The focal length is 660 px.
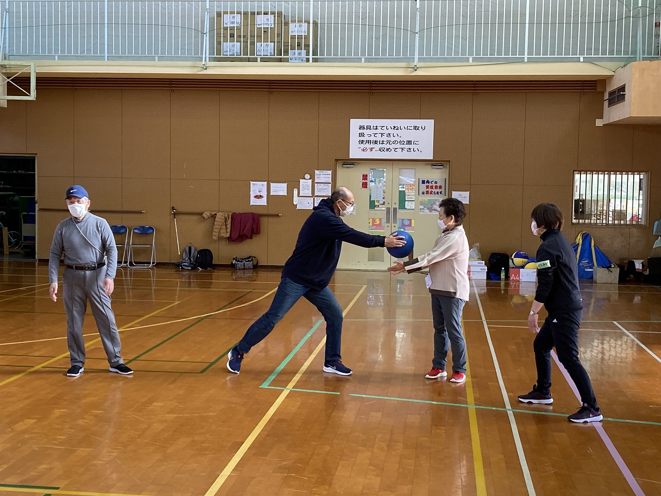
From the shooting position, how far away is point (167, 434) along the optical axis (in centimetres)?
427

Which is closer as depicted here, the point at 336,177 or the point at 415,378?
the point at 415,378

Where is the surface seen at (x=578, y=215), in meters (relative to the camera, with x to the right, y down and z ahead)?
(5.30, -0.70, 14.09)

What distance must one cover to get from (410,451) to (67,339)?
3.71 m

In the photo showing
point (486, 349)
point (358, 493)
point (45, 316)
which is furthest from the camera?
point (45, 316)

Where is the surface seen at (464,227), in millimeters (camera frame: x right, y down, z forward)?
(2932, -446, 14414)

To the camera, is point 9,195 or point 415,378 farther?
point 9,195

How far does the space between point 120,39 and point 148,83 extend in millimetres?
1103

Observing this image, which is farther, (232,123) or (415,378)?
(232,123)

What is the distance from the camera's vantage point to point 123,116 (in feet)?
48.4

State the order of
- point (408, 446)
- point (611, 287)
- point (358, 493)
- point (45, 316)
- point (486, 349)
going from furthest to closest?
point (611, 287), point (45, 316), point (486, 349), point (408, 446), point (358, 493)

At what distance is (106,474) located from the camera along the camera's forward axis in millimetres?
3617

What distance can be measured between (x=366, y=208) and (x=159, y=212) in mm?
4649

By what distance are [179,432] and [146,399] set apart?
0.80 m

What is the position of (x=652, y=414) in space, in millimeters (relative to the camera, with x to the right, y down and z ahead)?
(2384, 1228, 4871)

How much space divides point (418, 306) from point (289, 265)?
451 centimetres

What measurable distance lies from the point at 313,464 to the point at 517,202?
1130cm

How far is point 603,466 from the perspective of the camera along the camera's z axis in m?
3.86

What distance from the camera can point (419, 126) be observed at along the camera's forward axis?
46.5 ft

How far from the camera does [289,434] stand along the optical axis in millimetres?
4316

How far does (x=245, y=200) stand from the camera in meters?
14.7

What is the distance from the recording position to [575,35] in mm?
13344

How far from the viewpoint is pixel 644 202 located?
14.0 meters
